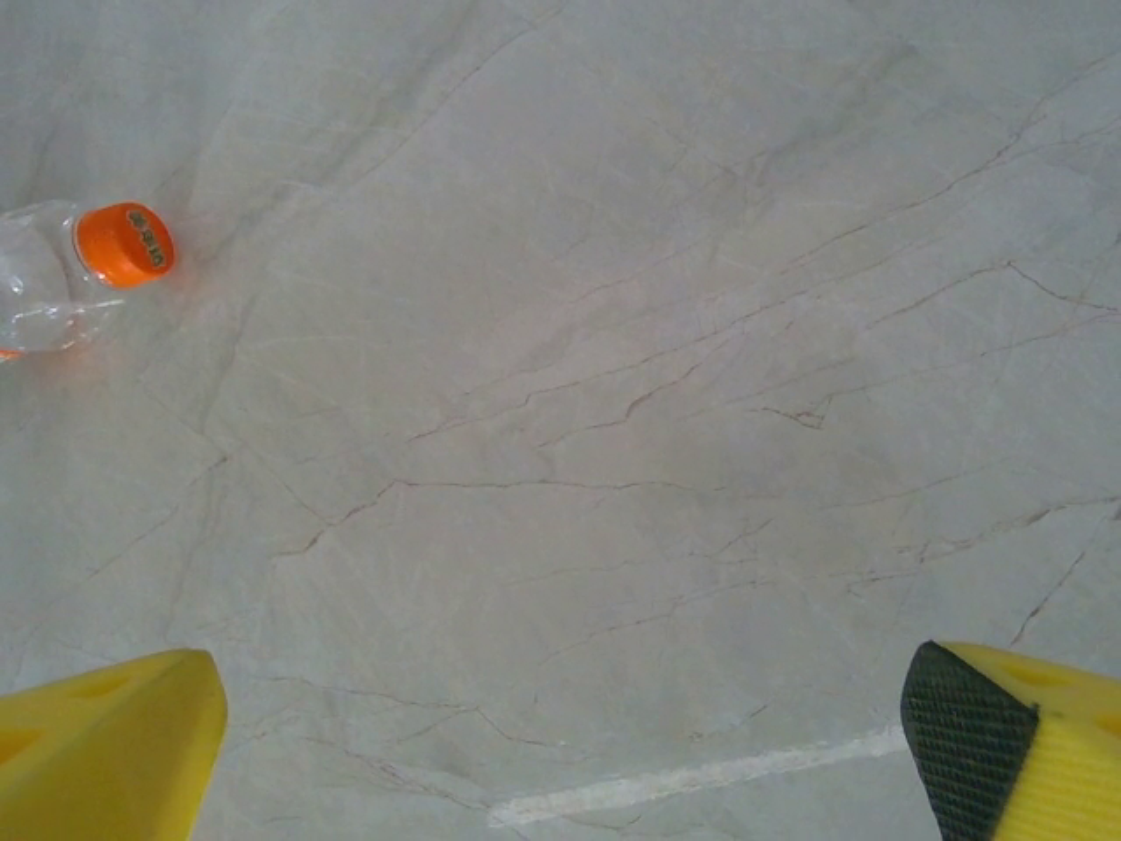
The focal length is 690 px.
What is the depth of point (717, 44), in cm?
20.5
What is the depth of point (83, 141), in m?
0.30
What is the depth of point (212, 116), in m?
0.28
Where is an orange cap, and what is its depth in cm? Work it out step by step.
Pixel: (132, 242)
Edge pixels: (111, 205), (138, 285)
Span in pixels = √((138 − 111)² + (285 − 205)²) = 84 px
Physical span ≈ 3.0 cm
Depth = focal length × physical span ÷ span in pixels = 690 × 3.0 ÷ 84 = 24.6 cm
